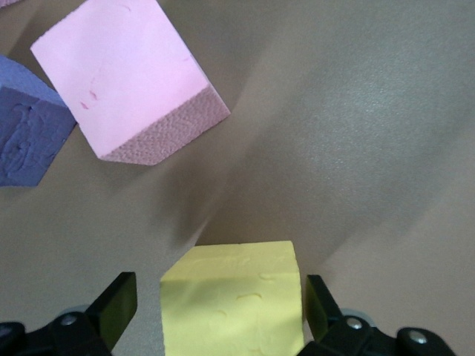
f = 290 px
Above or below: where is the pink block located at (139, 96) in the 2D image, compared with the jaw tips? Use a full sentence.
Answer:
The pink block located at (139, 96) appears above the jaw tips in the 2D image.
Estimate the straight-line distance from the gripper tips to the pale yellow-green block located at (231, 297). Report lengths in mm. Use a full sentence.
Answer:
The gap from the gripper tips to the pale yellow-green block located at (231, 297) is around 43 mm.
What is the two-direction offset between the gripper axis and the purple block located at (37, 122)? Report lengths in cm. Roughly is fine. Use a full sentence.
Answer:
Aligning the claw with the purple block located at (37, 122) in gripper coordinates takes 11 cm to the left and 10 cm up.
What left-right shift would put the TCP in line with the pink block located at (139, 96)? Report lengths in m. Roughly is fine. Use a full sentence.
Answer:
To be in line with the pink block located at (139, 96), the fingertips should slide 0.03 m to the left.
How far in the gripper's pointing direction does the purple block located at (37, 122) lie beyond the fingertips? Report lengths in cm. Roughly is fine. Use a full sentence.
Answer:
Only counting the approach direction, the purple block located at (37, 122) is forward of the fingertip plane by 1 cm.
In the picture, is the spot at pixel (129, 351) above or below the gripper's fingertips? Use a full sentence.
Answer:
The spot at pixel (129, 351) appears below the gripper's fingertips in the picture.
